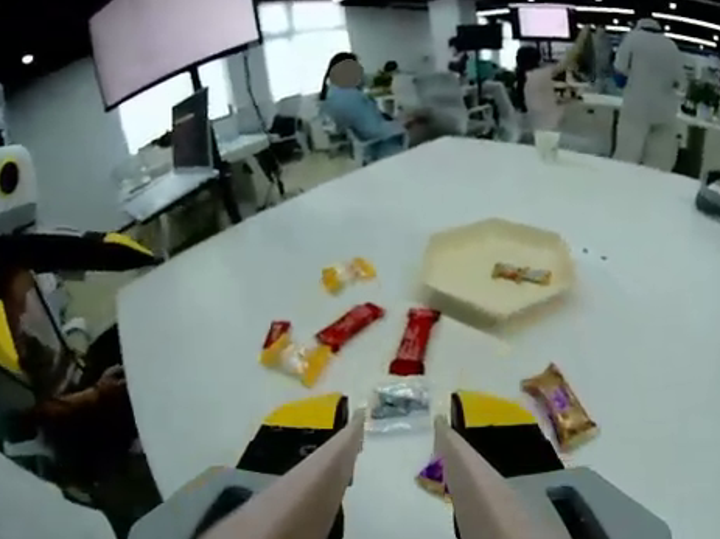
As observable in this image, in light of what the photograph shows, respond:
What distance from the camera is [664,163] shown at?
1.42m

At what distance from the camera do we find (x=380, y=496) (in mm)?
217

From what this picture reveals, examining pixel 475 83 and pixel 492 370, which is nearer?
pixel 492 370

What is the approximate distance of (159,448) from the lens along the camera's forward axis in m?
0.27

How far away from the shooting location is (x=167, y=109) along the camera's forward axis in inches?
137.09

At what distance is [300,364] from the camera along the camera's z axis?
1.115 ft

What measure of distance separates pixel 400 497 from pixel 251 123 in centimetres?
504.5

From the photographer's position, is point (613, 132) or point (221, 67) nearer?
point (613, 132)

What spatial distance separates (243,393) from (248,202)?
102.78 inches

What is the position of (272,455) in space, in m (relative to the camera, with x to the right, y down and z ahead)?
(-0.023, 0.046, 0.070)

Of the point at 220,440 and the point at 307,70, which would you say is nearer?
the point at 220,440

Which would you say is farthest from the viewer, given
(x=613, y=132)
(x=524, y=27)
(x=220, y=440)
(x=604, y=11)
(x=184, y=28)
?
(x=604, y=11)

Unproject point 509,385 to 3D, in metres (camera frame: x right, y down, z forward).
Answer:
(0.138, 0.114, 0.277)

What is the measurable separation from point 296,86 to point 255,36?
4.76 metres

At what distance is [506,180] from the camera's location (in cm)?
69.0

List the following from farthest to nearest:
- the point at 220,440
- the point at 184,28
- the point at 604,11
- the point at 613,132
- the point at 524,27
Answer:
the point at 604,11
the point at 524,27
the point at 613,132
the point at 184,28
the point at 220,440

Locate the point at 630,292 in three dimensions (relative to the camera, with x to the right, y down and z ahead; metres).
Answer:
(0.344, 0.039, 0.318)

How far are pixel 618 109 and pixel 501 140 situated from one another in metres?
1.01

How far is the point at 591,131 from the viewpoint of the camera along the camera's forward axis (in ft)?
6.24

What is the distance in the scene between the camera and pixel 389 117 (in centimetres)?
192.5

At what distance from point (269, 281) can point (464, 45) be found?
3.99 metres

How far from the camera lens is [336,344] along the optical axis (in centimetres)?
36.1

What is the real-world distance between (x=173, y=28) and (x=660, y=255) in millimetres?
1185
